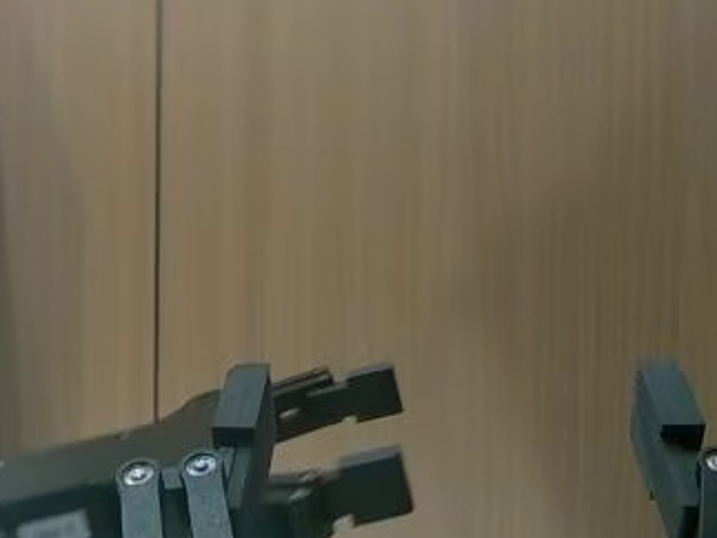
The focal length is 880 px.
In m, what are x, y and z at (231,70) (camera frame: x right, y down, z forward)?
(-0.093, -0.147, 0.639)

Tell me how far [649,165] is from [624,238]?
40 millimetres

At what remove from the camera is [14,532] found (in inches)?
10.93

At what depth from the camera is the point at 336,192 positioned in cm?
57.7

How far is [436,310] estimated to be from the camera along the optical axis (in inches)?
20.88

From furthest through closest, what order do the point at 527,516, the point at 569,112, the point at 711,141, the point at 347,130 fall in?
the point at 347,130 → the point at 527,516 → the point at 569,112 → the point at 711,141

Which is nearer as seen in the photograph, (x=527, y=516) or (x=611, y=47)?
(x=611, y=47)

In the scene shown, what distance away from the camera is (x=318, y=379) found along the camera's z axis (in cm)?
33.0

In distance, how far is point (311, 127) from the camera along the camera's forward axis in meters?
0.59

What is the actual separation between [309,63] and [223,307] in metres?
0.20

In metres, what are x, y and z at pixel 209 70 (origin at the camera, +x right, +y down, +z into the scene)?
(-0.112, -0.151, 0.656)

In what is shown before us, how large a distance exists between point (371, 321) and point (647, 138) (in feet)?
0.72

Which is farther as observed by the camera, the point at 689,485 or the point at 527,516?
the point at 527,516

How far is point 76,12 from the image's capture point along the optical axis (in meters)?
0.78

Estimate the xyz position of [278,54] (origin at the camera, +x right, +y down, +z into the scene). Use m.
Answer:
(-0.056, -0.150, 0.604)

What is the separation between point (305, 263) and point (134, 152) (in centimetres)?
22.1

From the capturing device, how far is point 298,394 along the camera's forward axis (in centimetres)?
32.6

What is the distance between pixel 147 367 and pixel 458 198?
0.35 meters

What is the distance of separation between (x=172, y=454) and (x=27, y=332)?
66.7 centimetres

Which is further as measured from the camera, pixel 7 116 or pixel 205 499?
pixel 7 116

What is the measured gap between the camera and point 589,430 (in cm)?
46.7

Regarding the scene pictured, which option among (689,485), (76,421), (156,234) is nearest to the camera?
(689,485)

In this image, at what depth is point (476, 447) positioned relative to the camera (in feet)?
1.71
